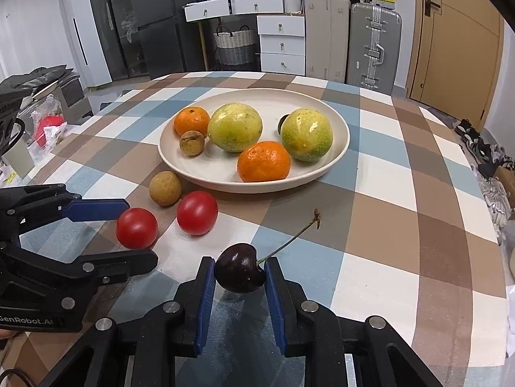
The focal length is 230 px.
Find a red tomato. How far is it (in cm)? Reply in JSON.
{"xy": [198, 207], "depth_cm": 16.5}
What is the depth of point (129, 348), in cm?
6.2
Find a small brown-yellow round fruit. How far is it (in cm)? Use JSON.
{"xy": [165, 184], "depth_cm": 18.9}
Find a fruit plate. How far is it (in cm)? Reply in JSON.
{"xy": [212, 169], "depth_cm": 23.0}
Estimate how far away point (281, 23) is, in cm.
128.6
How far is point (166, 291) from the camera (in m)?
0.152
